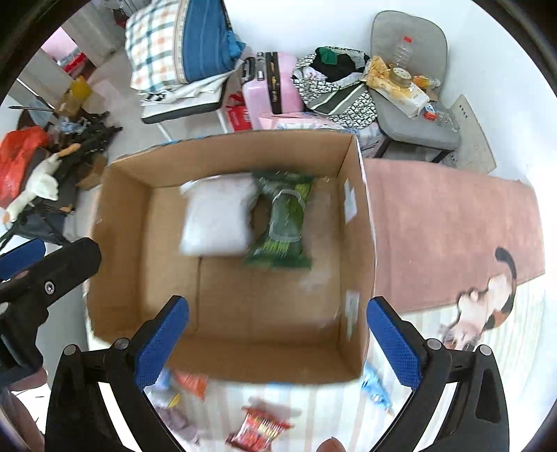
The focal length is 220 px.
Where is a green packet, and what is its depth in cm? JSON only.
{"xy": [277, 247], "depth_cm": 23.8}
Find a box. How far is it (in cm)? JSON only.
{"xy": [291, 325], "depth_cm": 26.4}
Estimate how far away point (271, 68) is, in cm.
63.2
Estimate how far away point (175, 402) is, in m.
0.244
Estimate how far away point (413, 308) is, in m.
0.258
